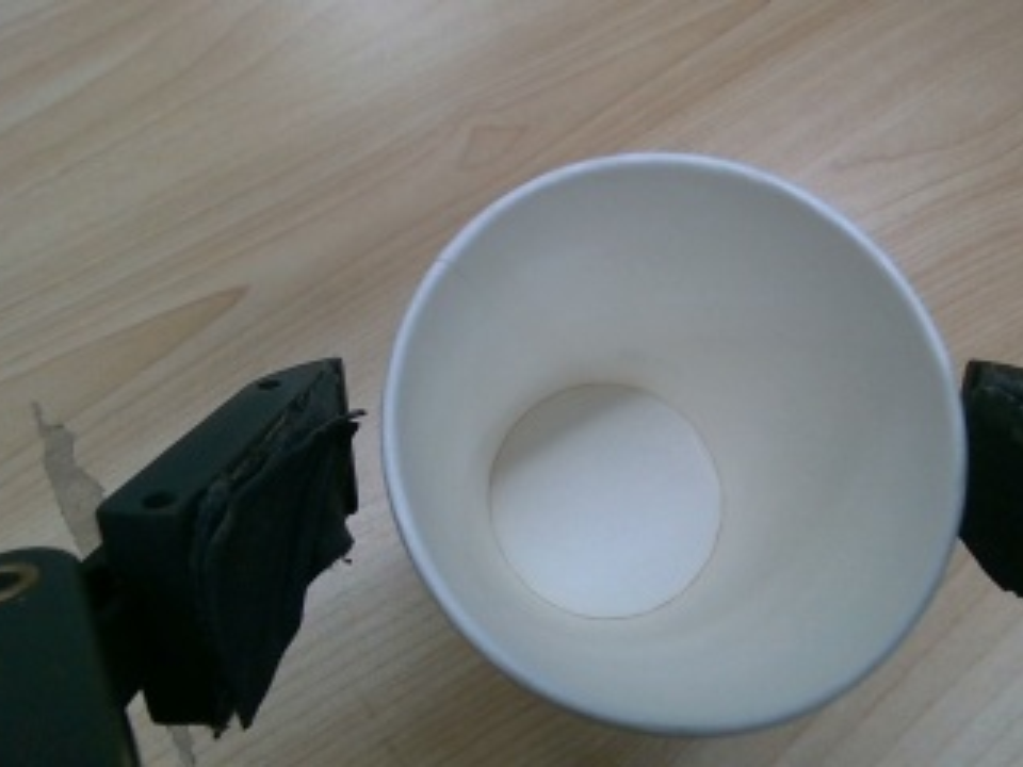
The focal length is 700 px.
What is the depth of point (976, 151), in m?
0.199
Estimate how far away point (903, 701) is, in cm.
15.3
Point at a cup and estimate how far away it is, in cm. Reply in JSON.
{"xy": [676, 436], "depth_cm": 16.4}
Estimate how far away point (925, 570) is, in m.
0.072
